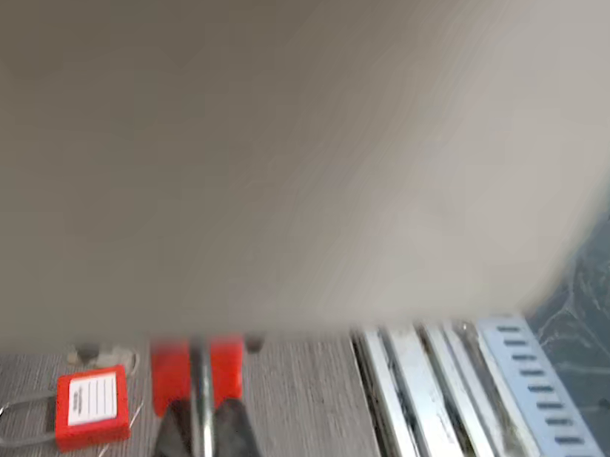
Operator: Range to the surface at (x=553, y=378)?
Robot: 0.414 m.
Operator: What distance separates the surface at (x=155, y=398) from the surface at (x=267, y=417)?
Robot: 0.270 m.
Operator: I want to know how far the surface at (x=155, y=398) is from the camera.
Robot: 0.104 m.
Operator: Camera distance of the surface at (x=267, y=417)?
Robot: 0.360 m.
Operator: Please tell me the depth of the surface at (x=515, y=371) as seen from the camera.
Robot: 0.413 m.
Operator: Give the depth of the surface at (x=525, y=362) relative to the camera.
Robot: 0.419 m.
